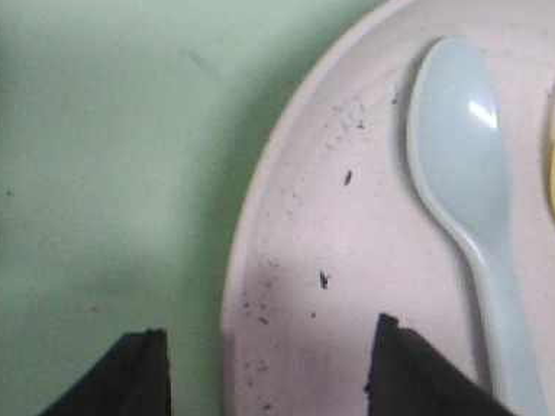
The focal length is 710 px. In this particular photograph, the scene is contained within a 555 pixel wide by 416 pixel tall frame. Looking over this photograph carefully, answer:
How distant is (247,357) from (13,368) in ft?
0.155

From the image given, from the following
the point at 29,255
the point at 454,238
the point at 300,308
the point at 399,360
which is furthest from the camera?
the point at 454,238

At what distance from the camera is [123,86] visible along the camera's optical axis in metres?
0.157

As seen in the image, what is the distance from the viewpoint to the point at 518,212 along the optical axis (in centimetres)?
20.3

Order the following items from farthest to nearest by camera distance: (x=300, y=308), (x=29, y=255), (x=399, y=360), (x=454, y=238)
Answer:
1. (x=454, y=238)
2. (x=300, y=308)
3. (x=29, y=255)
4. (x=399, y=360)

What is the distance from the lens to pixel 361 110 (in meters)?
0.175

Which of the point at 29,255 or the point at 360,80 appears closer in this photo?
the point at 29,255

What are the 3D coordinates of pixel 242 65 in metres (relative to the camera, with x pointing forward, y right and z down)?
(0.172, -0.008, -0.034)

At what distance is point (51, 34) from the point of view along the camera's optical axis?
151 mm

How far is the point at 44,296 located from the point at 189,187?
0.128ft

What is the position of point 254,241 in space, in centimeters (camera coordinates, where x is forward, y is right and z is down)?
(14.2, -0.5, 0.7)

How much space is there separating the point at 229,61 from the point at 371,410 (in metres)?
0.090

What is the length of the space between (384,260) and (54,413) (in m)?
0.106

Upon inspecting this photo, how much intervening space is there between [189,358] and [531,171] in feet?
0.379

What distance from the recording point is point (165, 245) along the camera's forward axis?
0.508 feet

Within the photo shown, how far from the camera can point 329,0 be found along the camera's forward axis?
18.7cm

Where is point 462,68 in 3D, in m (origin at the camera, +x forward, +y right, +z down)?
(0.186, 0.048, -0.036)

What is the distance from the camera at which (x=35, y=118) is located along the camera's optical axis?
0.147 metres

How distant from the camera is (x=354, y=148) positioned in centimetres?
17.5

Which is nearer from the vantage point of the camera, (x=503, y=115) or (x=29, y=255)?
(x=29, y=255)

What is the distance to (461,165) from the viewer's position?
7.27 inches

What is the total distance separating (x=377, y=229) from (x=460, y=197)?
0.024m

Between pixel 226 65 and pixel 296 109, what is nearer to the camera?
pixel 296 109
